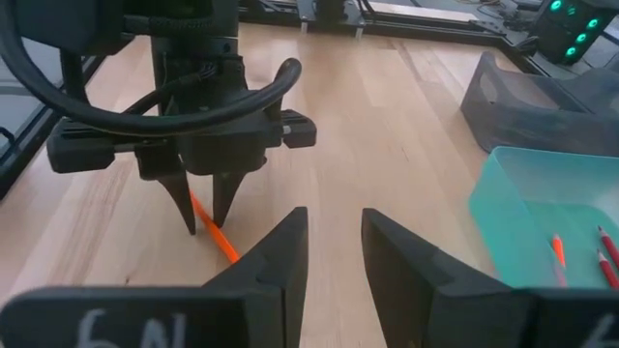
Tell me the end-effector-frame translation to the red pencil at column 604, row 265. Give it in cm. The TCP reaches the red pencil at column 604, row 265 after a tool-frame translation of 27.7 cm right, 13.6 cm down and 15.5 cm forward.
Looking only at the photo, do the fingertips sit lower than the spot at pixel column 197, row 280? No.
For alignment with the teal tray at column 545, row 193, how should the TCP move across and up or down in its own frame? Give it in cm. The in-plane displacement from the gripper axis to the teal tray at column 545, row 193 amounts to 25.4 cm right and 9.0 cm down.
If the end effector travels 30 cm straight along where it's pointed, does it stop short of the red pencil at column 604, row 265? No.
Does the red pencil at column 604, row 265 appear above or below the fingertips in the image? In the image, the red pencil at column 604, row 265 is below the fingertips.
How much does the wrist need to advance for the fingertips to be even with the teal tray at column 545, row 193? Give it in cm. The forward offset of the teal tray at column 545, row 193 from the gripper's fingertips along the gripper's axis is 22.2 cm.
